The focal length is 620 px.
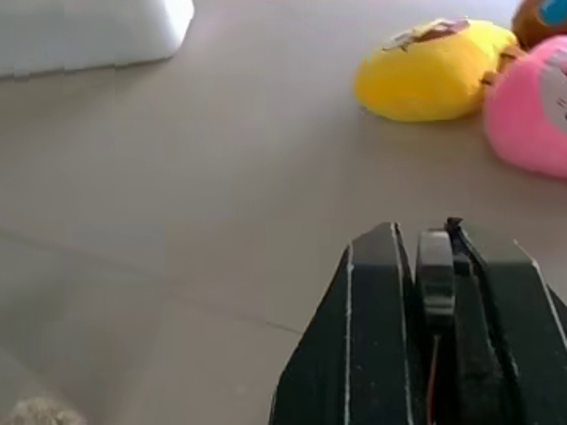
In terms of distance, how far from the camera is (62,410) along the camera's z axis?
1.068ft

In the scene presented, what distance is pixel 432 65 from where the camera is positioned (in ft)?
1.20

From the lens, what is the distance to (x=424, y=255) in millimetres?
73

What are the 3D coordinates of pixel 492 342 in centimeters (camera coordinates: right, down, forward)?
(2.2, 1.4, 6.4)

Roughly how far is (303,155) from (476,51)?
12.8 centimetres

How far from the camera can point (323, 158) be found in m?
0.41

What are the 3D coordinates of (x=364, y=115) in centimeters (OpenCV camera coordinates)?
(5.6, -6.6, 42.1)

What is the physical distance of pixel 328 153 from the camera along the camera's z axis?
0.41 meters

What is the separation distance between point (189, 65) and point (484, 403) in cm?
48.5

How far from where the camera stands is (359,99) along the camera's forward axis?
0.41m

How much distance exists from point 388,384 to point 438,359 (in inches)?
0.45

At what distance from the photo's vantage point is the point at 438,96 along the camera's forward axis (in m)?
0.37

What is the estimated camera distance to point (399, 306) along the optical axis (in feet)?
0.22

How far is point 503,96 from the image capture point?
337mm

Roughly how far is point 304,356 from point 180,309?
0.29 metres

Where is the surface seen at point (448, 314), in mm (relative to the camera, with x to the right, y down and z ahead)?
(18, 11, 66)
